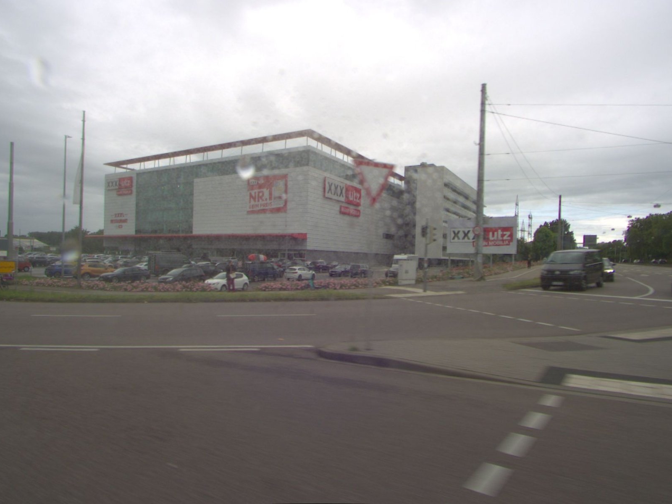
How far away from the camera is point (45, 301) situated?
1789 cm

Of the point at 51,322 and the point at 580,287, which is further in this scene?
the point at 580,287

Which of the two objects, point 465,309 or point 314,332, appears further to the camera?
point 465,309

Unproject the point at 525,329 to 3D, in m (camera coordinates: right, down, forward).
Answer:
(4.40, 1.74, 9.77)

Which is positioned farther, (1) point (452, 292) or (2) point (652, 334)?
(1) point (452, 292)

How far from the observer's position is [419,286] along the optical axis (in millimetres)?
23313

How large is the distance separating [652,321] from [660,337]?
8.61ft

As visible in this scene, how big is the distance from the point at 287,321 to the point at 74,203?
72.4 ft

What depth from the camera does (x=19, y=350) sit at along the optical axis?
7.00 m

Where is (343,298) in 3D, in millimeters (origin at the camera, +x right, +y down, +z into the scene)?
(332, 1941, 17705)

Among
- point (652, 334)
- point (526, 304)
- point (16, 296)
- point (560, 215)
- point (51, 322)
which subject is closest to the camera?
point (652, 334)

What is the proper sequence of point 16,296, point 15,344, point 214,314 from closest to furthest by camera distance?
1. point 15,344
2. point 214,314
3. point 16,296

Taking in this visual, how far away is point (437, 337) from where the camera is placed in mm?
8604

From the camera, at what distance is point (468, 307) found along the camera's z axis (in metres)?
14.4

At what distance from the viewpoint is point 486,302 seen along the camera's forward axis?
1633 cm

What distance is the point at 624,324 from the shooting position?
10.5 metres

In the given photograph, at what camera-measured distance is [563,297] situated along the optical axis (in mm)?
18023

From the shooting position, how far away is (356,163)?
662 centimetres

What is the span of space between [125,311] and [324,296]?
7774 millimetres

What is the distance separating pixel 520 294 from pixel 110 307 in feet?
58.0

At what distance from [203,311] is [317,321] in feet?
15.1

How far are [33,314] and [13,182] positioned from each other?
22.3m

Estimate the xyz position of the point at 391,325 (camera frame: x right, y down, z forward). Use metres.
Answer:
(1.38, 1.76, 10.27)
